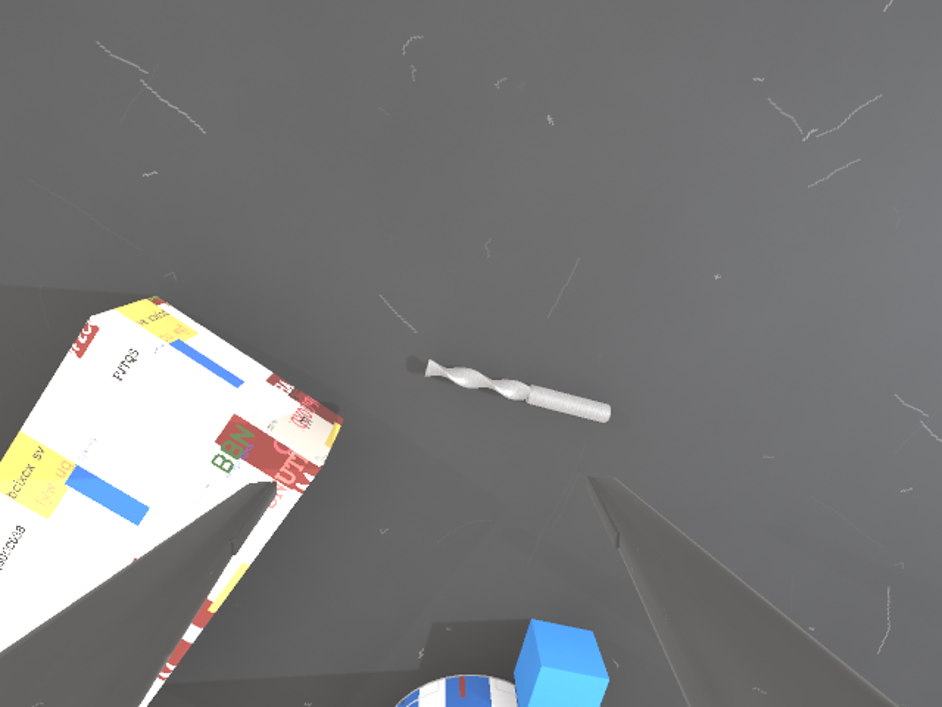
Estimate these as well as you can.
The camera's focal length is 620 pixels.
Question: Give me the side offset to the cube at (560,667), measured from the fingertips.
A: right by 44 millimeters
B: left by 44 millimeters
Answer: A

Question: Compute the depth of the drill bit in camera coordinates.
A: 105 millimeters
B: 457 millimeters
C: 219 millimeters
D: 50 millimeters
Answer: C

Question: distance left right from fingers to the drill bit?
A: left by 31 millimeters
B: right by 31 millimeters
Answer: B

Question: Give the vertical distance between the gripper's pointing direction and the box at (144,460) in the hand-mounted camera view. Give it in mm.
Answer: up by 4 millimeters

